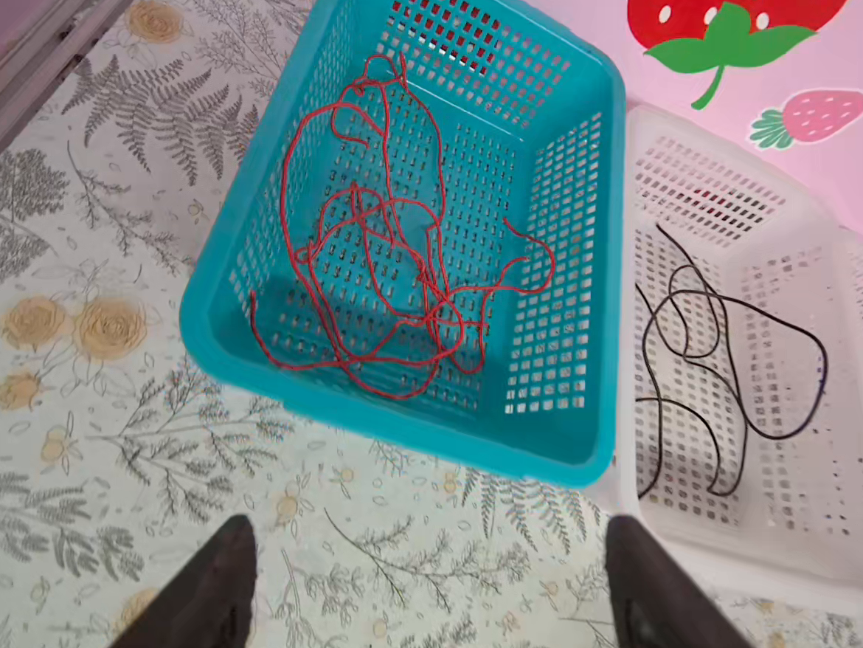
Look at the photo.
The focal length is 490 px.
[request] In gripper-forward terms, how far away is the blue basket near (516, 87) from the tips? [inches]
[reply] About 17.0 in
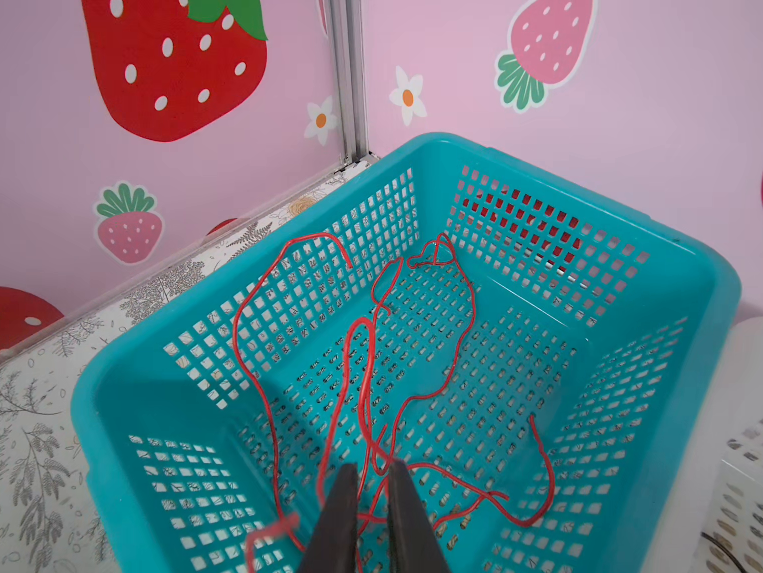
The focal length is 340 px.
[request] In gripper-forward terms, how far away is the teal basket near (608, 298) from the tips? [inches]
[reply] About 7.2 in
